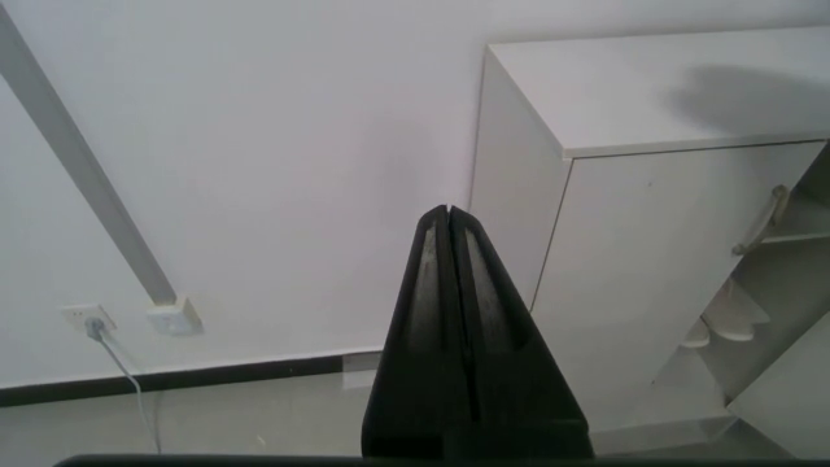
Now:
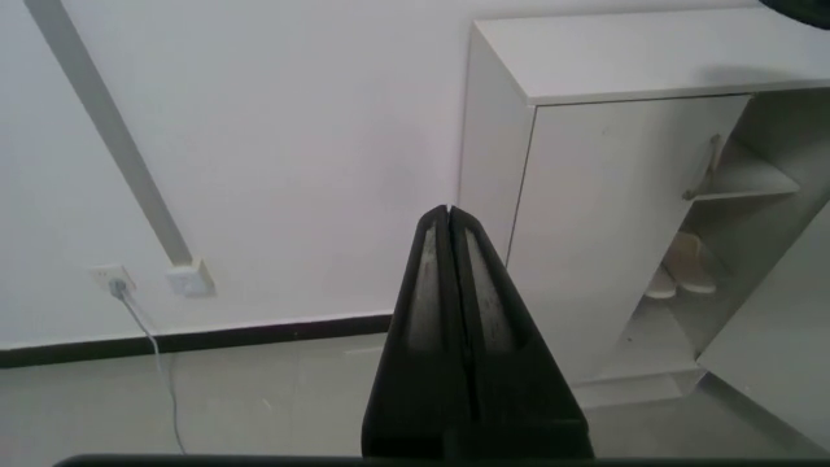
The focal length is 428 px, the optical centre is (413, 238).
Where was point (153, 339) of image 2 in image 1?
[133, 378]
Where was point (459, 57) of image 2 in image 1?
[471, 83]
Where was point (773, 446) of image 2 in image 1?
out of view
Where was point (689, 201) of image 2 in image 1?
[739, 256]
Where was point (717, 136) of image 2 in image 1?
[781, 187]
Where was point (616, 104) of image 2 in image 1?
[667, 154]
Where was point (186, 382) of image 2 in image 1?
[171, 424]
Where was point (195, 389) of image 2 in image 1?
[180, 433]
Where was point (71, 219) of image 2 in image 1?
[40, 258]
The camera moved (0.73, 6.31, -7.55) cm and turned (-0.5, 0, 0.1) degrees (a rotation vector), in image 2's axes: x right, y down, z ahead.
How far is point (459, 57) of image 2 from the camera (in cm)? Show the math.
In image 1: (471, 83)
Lens distortion: small
Corrected for the turn = (471, 83) rotated by (0.5, 0, -0.1) degrees = (471, 79)
Shift in y = 79 - 57 = 22 px
Pixels from centre = 79 - 238 = -159 px
Depth = (focal length · move down - pixels from centre · move ahead) / shift = (428 · 6.31 - (-159) · (-7.55)) / 22 = (2700.68 - 1200.45) / 22 = 1500.23 / 22 = 68.2 cm
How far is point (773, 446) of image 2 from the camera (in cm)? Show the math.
In image 1: out of view, so can't triangulate
Estimated depth ≈ 94.4 cm
